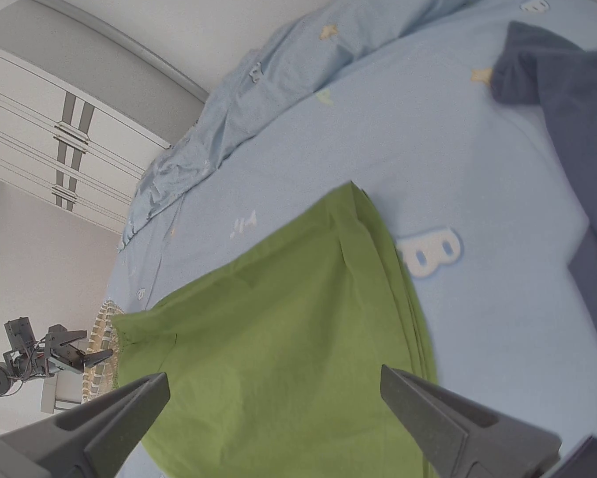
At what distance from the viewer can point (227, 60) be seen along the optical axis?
1.143 metres

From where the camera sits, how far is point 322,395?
0.139 m

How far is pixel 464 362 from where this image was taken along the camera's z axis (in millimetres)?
109

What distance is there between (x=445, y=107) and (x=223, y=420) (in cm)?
34.8

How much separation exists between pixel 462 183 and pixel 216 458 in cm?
29.6

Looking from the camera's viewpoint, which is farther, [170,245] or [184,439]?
[170,245]

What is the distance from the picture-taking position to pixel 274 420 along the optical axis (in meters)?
0.137

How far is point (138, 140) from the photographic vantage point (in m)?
1.041

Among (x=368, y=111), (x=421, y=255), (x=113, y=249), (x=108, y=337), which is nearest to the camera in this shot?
(x=421, y=255)

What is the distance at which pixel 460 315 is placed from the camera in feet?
0.404

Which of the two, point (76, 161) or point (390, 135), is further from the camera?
point (76, 161)

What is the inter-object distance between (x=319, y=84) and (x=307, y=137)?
12.5 cm

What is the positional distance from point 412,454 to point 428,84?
1.054 feet

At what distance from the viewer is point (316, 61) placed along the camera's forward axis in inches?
13.03

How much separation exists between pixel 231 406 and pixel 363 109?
13.36 inches

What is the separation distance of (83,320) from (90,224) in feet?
4.532

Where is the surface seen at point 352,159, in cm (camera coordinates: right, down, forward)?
(5.8, -8.3, 23.7)

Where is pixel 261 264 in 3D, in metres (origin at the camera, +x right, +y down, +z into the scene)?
(-0.033, 0.023, 0.205)

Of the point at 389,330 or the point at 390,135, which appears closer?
the point at 389,330

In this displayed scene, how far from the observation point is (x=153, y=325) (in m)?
0.283

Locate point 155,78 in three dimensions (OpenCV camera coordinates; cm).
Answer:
(-83.0, -101.3, 108.8)

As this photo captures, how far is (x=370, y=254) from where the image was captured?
166 millimetres

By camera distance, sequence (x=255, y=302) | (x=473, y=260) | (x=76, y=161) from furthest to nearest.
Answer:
(x=76, y=161)
(x=255, y=302)
(x=473, y=260)
